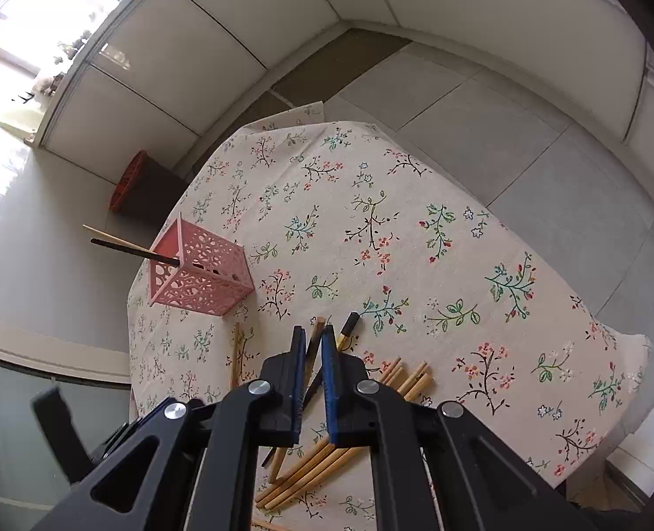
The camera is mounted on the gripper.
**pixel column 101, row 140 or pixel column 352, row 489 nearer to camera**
pixel column 352, row 489

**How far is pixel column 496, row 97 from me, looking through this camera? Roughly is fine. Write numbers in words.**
four hundred eighty-four millimetres

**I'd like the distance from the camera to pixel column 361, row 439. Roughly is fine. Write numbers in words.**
sixty-one millimetres

